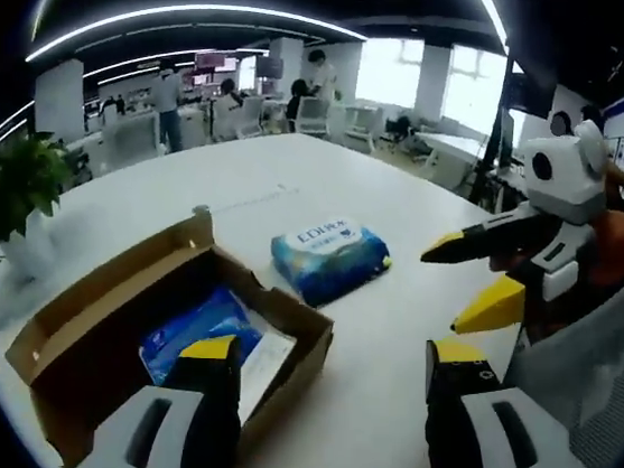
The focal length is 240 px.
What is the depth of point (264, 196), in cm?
53.1
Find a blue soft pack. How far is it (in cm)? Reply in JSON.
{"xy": [328, 259], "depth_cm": 29.0}
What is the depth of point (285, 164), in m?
0.727
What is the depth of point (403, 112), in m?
4.466
